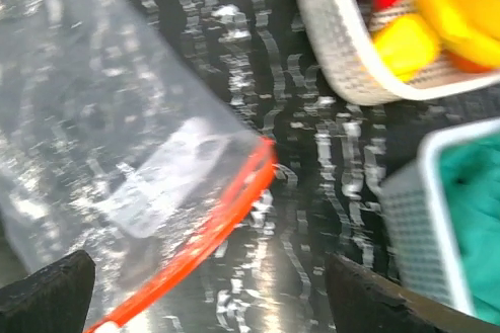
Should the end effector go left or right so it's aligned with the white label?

Left

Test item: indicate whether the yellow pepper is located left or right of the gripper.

Right

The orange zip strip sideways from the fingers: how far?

0.6 centimetres to the left

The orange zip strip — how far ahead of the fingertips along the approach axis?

8.0 centimetres

